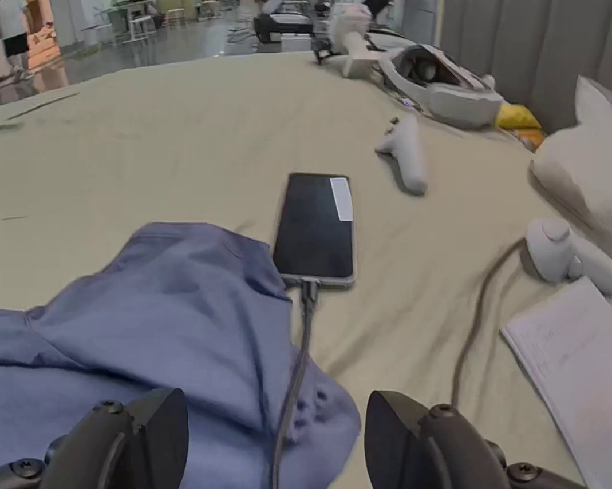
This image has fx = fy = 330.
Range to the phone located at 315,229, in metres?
~0.294 m
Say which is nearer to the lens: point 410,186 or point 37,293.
Point 37,293
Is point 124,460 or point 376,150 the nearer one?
Point 124,460
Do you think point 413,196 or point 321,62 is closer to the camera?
Point 413,196
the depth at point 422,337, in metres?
~0.220 m
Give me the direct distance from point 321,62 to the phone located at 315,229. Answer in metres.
~0.687 m
